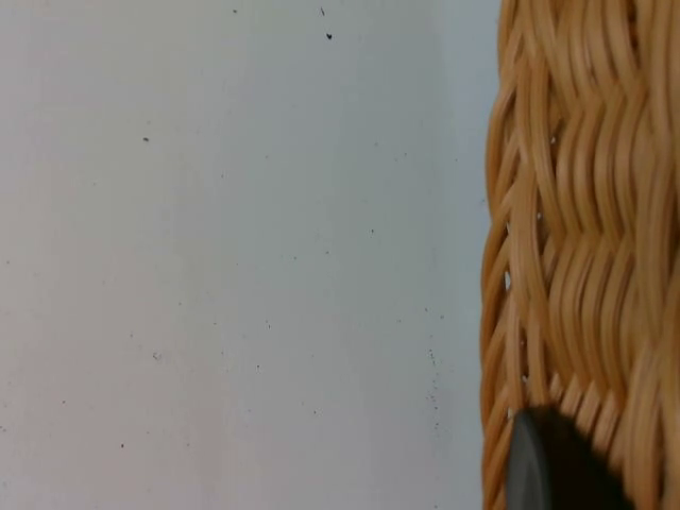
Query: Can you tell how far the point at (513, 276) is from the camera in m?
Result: Approximately 0.117 m
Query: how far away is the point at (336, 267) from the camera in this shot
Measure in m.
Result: Approximately 0.295 m
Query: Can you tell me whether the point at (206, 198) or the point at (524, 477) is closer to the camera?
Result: The point at (524, 477)
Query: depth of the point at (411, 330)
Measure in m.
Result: Approximately 0.317 m
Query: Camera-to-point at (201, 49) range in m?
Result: Approximately 0.267 m
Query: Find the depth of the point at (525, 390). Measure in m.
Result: Approximately 0.119 m
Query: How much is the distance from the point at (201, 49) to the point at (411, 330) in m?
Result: Approximately 0.159 m
